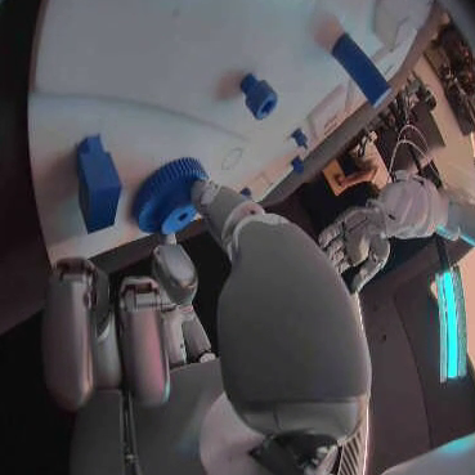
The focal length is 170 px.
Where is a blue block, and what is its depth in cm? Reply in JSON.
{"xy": [97, 182], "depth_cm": 5.1}
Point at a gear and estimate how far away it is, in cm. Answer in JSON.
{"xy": [169, 195], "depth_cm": 11.3}
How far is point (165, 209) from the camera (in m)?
0.117
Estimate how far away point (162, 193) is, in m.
0.108
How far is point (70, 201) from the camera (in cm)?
7.3
